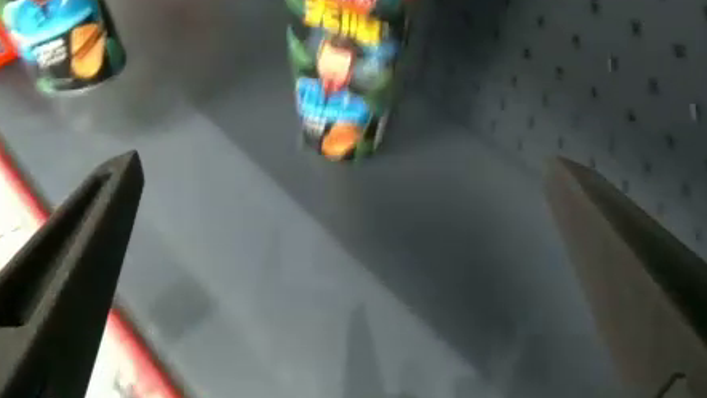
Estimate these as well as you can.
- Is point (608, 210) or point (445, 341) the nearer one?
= point (608, 210)
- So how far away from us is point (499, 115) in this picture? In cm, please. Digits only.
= 41.2
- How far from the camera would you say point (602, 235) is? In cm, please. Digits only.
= 10.4
